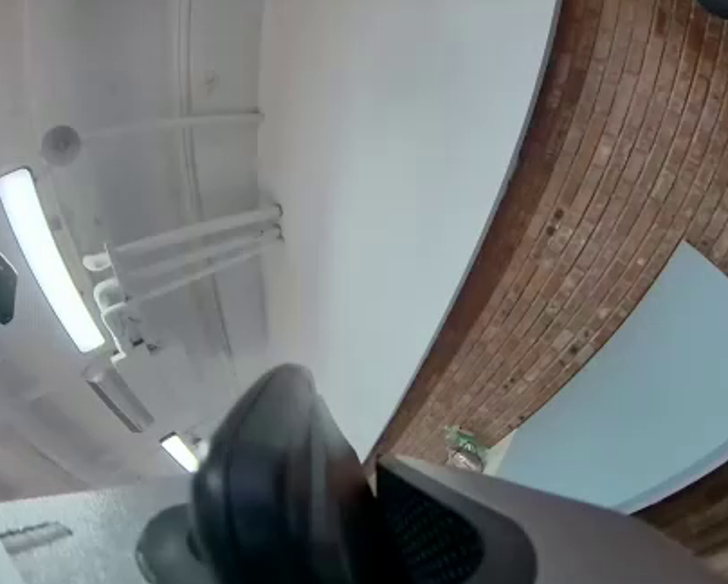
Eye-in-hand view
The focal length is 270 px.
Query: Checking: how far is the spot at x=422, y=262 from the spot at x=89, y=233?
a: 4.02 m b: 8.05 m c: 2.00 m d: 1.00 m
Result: c
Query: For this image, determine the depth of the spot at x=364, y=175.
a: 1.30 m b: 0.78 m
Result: a
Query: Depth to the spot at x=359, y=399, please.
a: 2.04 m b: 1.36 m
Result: a
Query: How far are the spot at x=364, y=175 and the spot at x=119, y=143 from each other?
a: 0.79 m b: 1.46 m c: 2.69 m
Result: b
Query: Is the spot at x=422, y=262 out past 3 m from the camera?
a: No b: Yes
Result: a
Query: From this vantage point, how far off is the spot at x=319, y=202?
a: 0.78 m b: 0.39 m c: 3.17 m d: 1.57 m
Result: d
